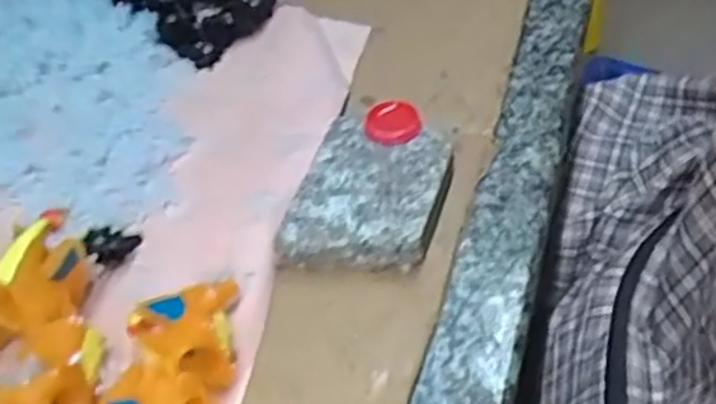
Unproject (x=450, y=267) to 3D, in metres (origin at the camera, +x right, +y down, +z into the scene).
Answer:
(0.040, 0.028, 0.319)

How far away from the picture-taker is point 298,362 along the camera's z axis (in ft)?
0.928

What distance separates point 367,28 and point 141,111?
136 mm

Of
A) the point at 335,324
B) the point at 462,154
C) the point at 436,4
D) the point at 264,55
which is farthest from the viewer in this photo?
the point at 436,4

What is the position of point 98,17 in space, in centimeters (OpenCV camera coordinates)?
(-14.9, -10.6, 42.2)

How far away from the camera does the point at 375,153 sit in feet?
1.092

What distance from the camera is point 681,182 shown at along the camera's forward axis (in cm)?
42.0

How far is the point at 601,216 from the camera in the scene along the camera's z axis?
436mm

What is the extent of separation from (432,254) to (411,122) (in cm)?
6.4

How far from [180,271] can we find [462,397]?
0.437 ft

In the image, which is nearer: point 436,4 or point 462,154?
point 462,154

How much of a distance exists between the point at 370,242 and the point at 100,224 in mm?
126

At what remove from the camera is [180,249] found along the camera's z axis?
0.328m

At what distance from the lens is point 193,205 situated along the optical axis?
1.124 ft

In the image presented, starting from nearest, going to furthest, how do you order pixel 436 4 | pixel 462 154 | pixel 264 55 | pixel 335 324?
pixel 335 324
pixel 462 154
pixel 264 55
pixel 436 4

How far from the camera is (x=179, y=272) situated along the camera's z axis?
32.3cm

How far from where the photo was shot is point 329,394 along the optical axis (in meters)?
0.278

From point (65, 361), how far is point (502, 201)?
19.9cm

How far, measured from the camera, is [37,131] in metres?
0.381

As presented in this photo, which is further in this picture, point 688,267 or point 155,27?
point 155,27

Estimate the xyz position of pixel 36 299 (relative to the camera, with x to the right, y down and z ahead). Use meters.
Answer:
(-0.119, 0.036, 0.271)

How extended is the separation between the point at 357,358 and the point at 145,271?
0.106m
